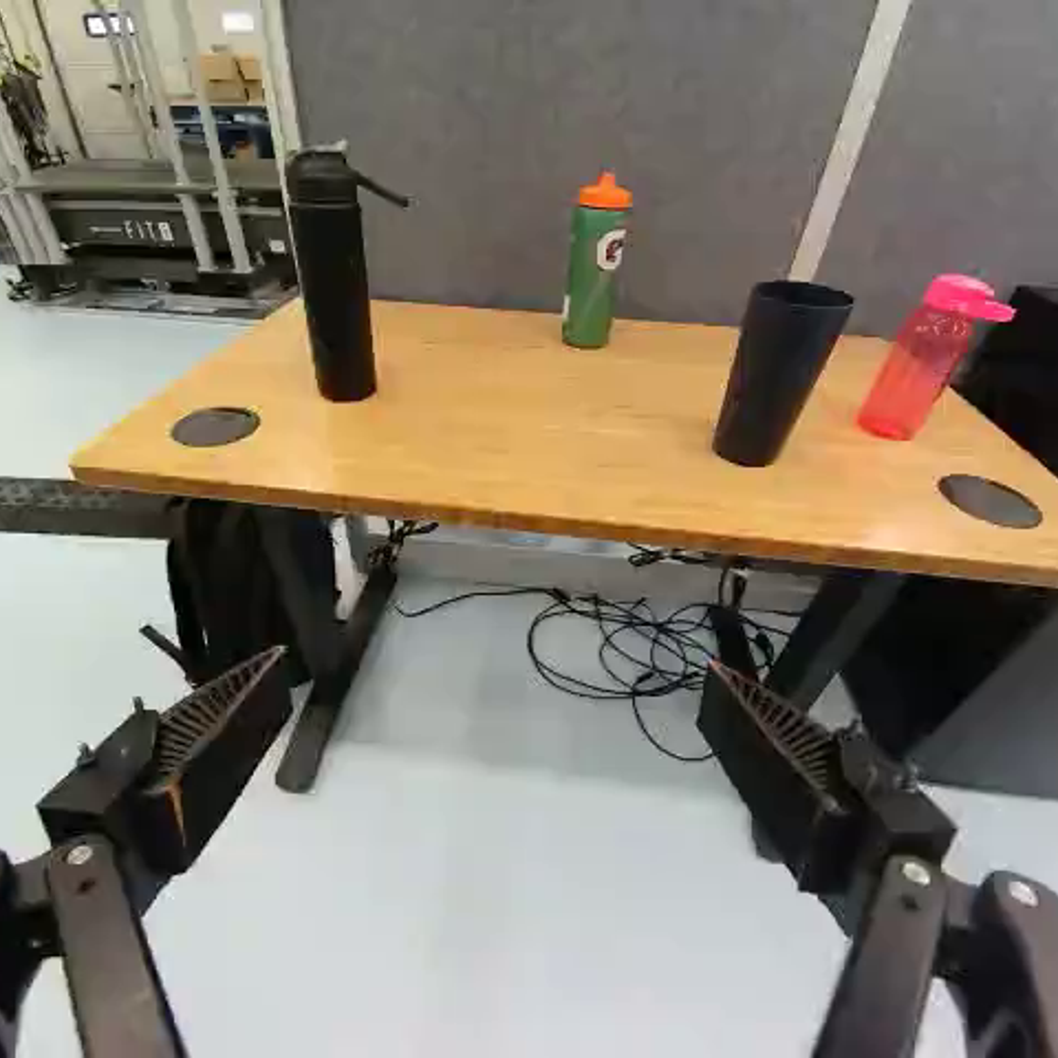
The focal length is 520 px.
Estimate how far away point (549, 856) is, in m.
0.914
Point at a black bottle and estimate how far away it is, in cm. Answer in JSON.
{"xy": [333, 285], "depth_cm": 55.5}
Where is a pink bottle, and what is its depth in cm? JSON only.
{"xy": [924, 364], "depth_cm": 56.0}
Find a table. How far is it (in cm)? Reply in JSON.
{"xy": [499, 450], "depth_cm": 56.6}
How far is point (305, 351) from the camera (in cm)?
76.6
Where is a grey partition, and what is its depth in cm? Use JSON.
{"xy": [695, 135], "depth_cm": 77.4}
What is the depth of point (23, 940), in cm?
10.1
